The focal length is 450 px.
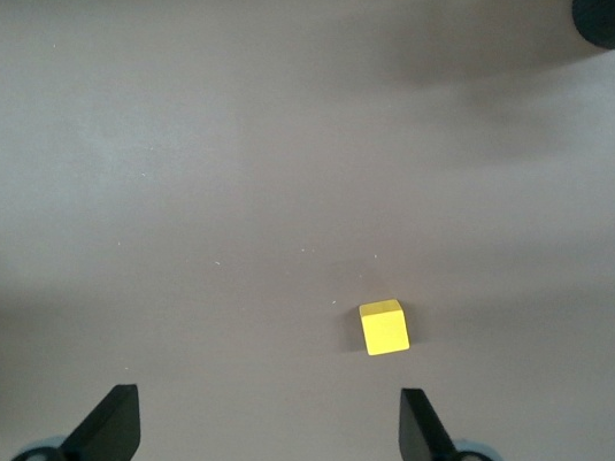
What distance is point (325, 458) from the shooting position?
0.60 meters

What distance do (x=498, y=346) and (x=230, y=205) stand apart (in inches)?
15.18

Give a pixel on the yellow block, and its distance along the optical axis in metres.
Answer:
(384, 328), 0.519 metres

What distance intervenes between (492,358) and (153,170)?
0.49 meters

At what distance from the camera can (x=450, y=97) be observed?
0.53 m

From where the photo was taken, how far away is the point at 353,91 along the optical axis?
535mm

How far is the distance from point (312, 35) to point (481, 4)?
198mm

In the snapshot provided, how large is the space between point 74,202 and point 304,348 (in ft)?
1.16

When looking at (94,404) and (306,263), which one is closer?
(306,263)

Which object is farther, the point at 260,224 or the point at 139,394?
the point at 139,394

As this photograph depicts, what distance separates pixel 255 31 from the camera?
1.744ft

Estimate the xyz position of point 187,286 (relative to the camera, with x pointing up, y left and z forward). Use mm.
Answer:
(-73, 156, 576)

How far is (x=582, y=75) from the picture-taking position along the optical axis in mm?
521

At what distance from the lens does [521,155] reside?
0.54m

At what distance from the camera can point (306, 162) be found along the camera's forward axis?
0.55 meters

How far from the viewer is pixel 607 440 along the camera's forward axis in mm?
575

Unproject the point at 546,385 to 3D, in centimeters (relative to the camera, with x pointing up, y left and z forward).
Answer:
(-20.1, -30.8, 57.0)
